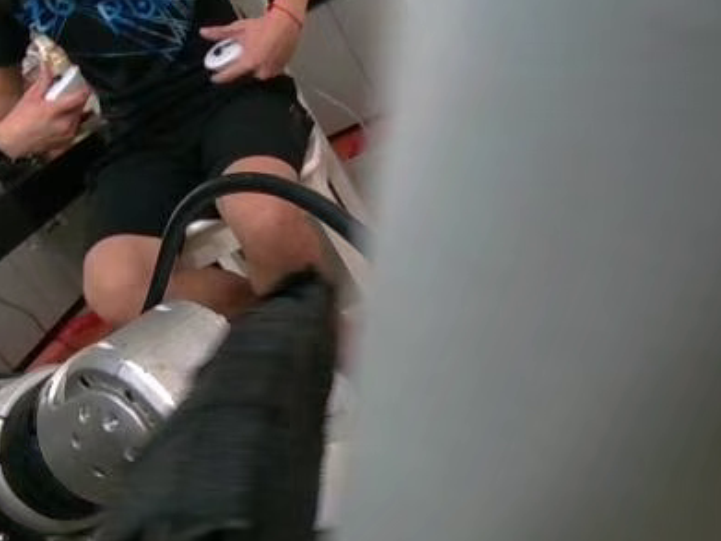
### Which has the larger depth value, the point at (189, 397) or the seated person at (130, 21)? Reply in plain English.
It would be the seated person at (130, 21).

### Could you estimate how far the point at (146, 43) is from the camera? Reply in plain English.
The camera is 1.083 m from the point at (146, 43).

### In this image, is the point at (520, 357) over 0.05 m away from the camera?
Yep.

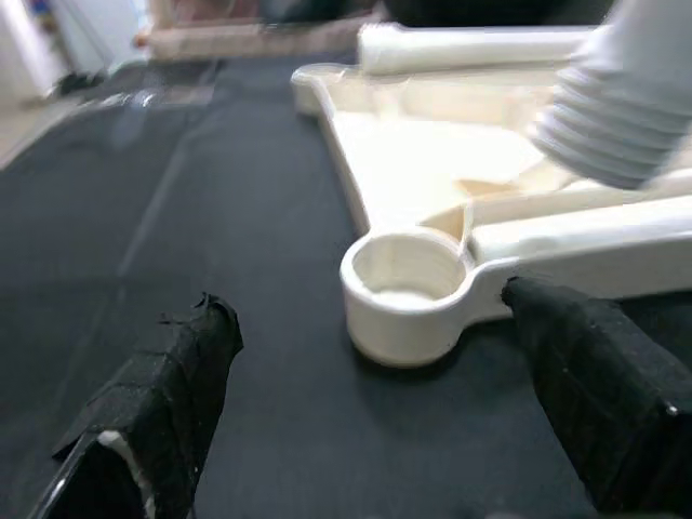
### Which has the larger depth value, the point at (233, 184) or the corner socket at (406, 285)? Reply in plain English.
It would be the point at (233, 184).

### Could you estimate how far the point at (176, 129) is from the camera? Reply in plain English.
The camera is 0.442 m from the point at (176, 129).

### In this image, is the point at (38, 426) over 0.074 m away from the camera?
Yep.

